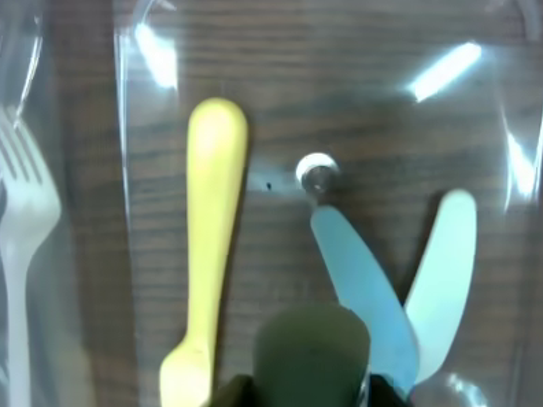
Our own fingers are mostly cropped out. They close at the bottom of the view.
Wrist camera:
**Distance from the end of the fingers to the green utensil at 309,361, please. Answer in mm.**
16 mm

